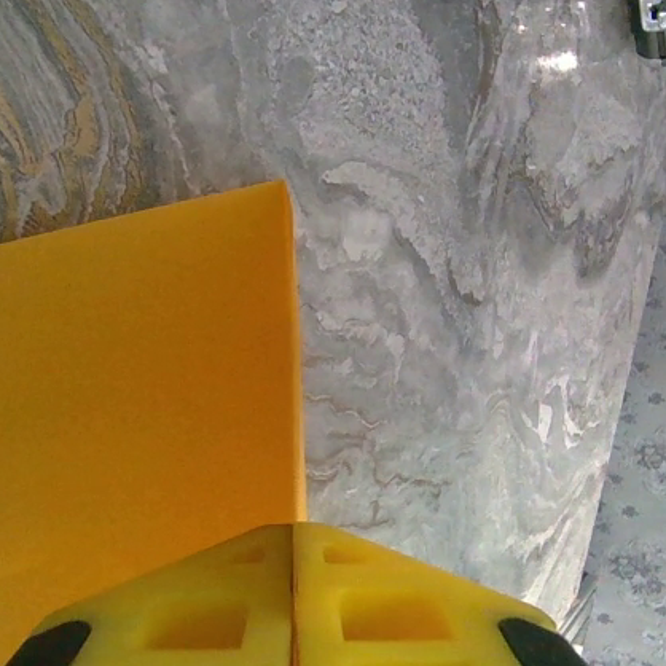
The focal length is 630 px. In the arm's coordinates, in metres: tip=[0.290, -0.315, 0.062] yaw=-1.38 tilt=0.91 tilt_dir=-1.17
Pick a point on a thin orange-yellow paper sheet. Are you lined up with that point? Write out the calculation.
Thin orange-yellow paper sheet: at (56, 413)
Going straight down, the gripper lands at: (124, 474)
Error right in the image ≈ -0.011 m
Error up in the image ≈ 0.015 m
Image right, in the arm's axes = (cos(yaw), sin(yaw)) = (cos(-1.38), sin(-1.38)) = (0.190, -0.982)
Image up, in the arm's axes = (-sin(yaw), cos(yaw)) = (0.982, 0.190)
Move = error right × image right + error up × image up = -0.011 × (0.190, -0.982) + 0.015 × (0.982, 0.190) = (0.013, 0.014) m
Target = tip + move = (0.290, -0.315) + (0.013, 0.014) = (0.303, -0.301) m
Length of the move = √(0.013² + 0.014²) = 0.019 m
Lined up (within 0.02 m)? 0.019 < 0.02, so yes
